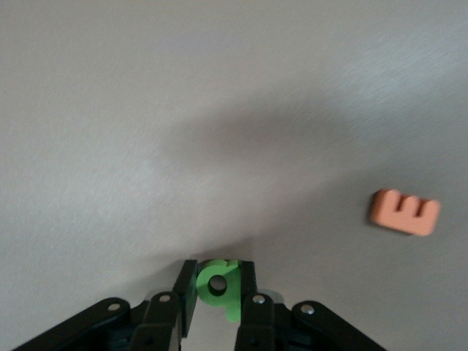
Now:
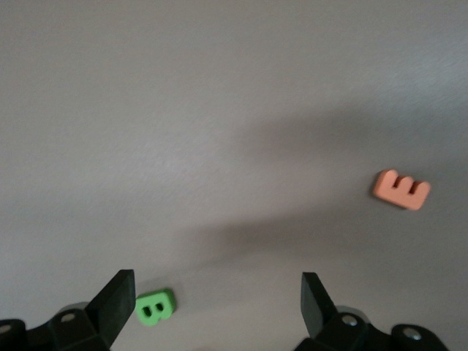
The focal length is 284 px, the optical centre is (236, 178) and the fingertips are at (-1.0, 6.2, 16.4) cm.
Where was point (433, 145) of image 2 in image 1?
[435, 153]
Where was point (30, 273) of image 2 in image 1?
out of view
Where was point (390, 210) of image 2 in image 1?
[394, 239]
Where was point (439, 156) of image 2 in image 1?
[444, 166]
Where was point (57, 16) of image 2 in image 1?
out of view
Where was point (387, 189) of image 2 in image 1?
[390, 214]
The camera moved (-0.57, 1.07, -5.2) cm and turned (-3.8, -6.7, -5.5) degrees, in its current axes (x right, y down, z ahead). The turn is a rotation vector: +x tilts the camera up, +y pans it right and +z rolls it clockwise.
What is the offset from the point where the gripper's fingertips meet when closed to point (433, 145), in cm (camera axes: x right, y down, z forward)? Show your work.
In image 1: (435, 153)
Lens distortion: small
Without the rotation = (435, 153) rotated by (3.8, 6.7, 5.5) degrees = (493, 153)
Shift in x = 493 - 433 = 60 px
Pixels from centre = 493 - 236 = 257 px
Depth = (focal length · move right - pixels from centre · move ahead) / shift = (284 · (-0.57) - 257 · (-5.2)) / 60 = (-161.88 - (-1336.4)) / 60 = 1174.52 / 60 = 19.6 cm
Right of the camera = (x - centre x) · depth / focal length = (433 - 236) · 19.6 / 284 = 13.6 cm
Down from the camera = (y - centre y) · depth / focal length = (145 - 178) · 19.6 / 284 = -2.3 cm
Offset = (right, down, depth) - fingertips = (13.6, -2.3, 19.6) - (-1.0, 6.2, 16.4) = (14.6, -8.5, 3.2) cm
Between the fingers? no
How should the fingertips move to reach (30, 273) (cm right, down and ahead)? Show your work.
In image 1: out of view, so can't triangulate
Estimated depth ≈ 24.5 cm
Right of the camera ≈ -18.0 cm
Down from the camera ≈ 8.3 cm
Offset = (right, down, depth) - fingertips = (-18.0, 8.3, 24.5) - (-1.0, 6.2, 16.4) = (-17.0, 2.1, 8.1) cm
Between the fingers? no
